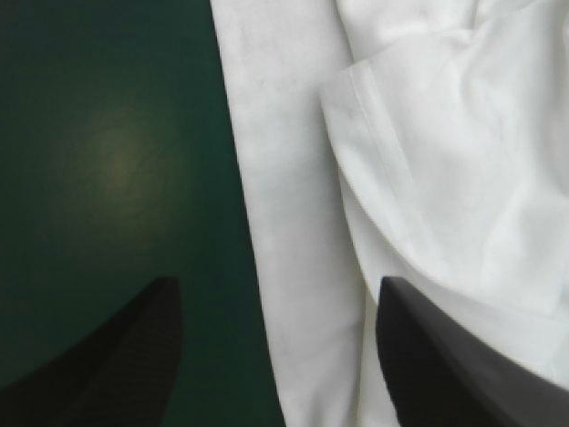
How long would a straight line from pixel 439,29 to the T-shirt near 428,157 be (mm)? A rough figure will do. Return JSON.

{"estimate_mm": 44}

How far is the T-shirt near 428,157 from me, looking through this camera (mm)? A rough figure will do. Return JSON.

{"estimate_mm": 156}

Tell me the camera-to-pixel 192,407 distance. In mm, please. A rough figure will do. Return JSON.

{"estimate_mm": 211}

